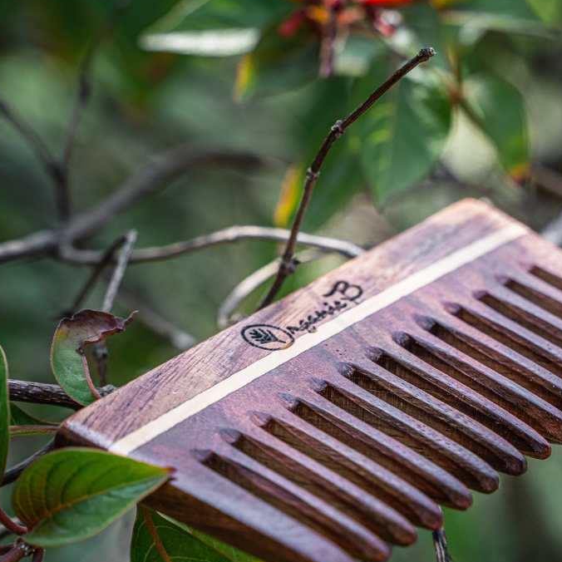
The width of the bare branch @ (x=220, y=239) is three millimetres.
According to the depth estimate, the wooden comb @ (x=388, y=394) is two hundred ninety-eight millimetres from the camera.
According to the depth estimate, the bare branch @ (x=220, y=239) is three hundred seventy-two millimetres from the camera.
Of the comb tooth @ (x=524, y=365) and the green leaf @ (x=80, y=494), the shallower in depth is the green leaf.
